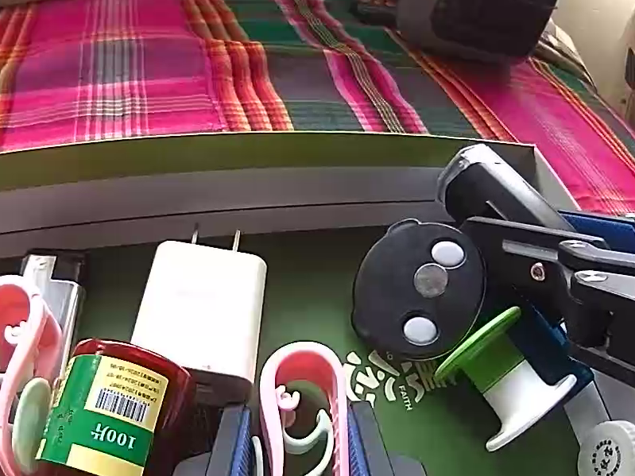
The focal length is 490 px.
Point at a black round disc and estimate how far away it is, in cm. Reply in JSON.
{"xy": [418, 292], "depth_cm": 14.5}
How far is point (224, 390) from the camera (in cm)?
11.9
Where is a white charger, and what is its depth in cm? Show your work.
Location: (203, 308)
Opposite edges: (138, 311), (259, 333)
Size in the image = sqrt((259 - 138)**2 + (333 - 311)**2) = 123 px
Actual size ~ 3.2 cm
Distance = focal length * actual size / size in the image = 490 * 3.2 / 123 = 12.7 cm
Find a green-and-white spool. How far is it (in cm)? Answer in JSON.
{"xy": [501, 380], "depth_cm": 13.4}
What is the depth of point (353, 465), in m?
0.101
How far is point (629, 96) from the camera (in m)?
0.421
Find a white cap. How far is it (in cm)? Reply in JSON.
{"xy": [613, 459], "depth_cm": 12.5}
